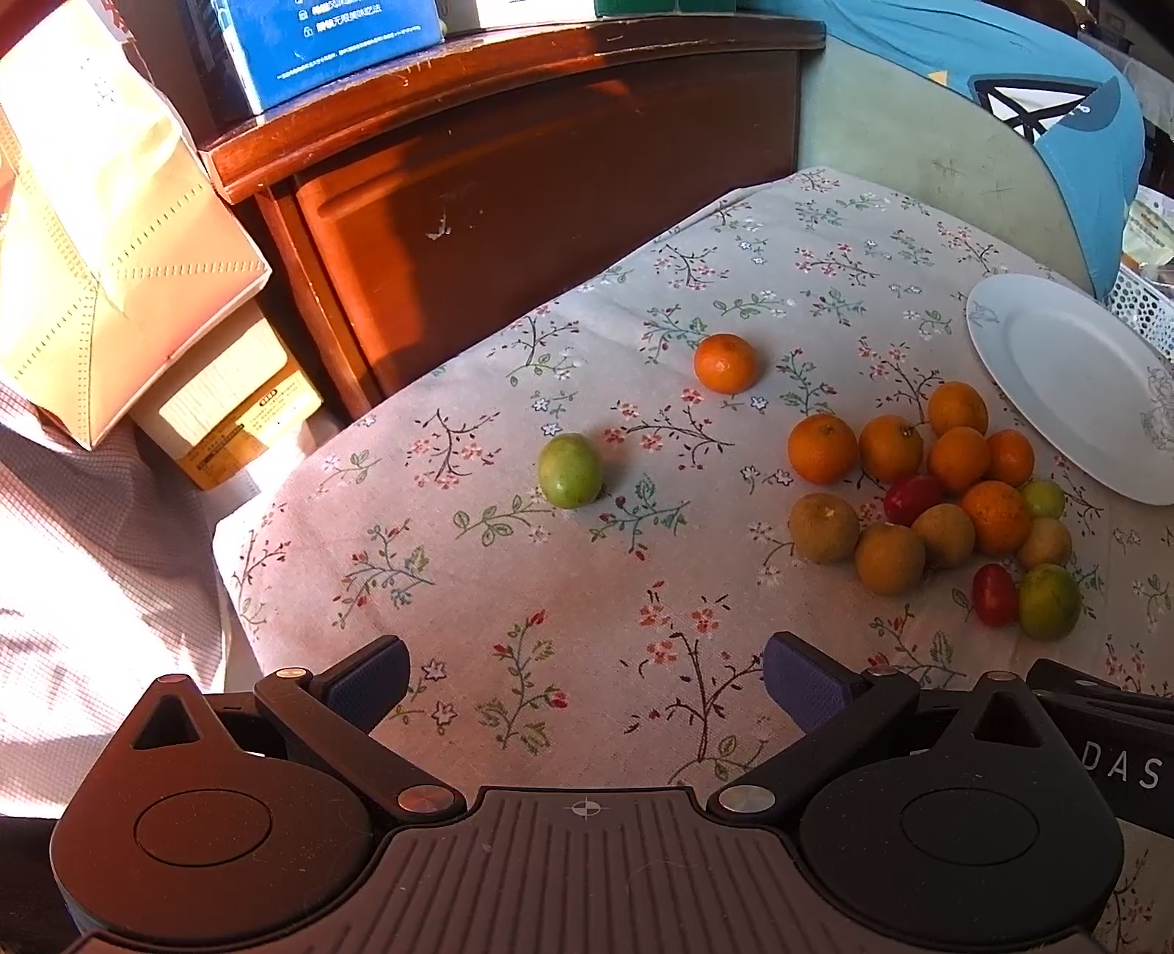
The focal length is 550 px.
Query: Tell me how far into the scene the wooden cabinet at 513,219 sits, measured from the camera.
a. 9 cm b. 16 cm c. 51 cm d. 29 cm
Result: d. 29 cm
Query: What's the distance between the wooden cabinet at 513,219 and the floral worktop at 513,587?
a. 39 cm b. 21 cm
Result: b. 21 cm
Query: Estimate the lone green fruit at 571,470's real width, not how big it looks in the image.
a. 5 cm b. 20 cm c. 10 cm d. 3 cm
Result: d. 3 cm
